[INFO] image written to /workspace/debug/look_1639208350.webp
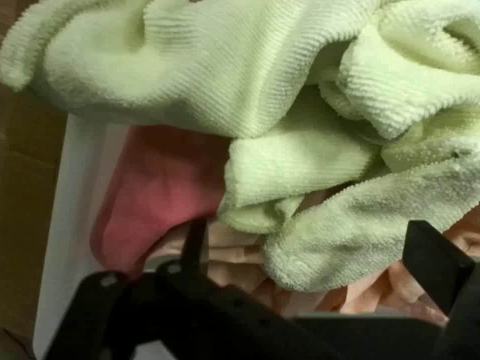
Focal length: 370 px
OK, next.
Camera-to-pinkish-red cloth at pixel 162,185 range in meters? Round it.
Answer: around 0.22 m
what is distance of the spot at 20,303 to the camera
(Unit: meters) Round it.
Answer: around 0.41 m
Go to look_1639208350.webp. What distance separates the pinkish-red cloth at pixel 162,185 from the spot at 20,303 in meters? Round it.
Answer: around 0.30 m
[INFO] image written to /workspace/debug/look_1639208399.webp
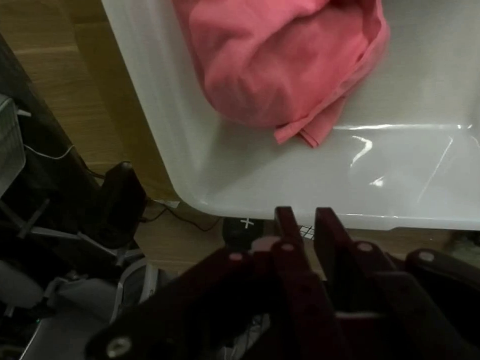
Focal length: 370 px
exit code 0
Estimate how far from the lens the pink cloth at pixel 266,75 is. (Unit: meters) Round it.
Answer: around 0.23 m
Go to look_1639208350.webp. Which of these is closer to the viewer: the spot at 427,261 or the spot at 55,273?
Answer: the spot at 427,261
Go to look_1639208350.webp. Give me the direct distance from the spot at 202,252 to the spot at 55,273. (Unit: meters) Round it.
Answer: around 0.17 m
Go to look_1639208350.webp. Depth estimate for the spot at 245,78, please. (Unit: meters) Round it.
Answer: around 0.15 m
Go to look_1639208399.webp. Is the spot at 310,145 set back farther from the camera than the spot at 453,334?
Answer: yes
